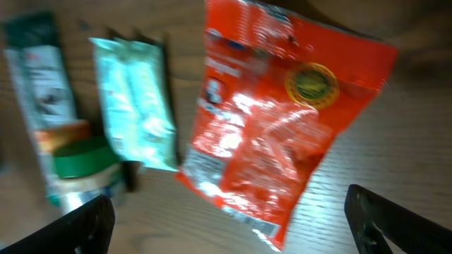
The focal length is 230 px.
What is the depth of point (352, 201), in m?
0.091
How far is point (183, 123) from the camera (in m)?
0.217
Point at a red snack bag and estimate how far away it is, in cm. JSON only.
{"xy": [297, 74], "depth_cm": 13.4}
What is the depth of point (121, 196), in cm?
26.4
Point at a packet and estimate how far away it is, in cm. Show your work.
Pixel: (140, 130)
Edges: (126, 40), (146, 167)
Apparent span = √((146 - 126)² + (167 - 40)²) = 129 px
Actual span ≈ 12.4 cm
Distance from the camera = focal length · actual span / apparent span = 230 · 12.4 / 129 = 22.1 cm
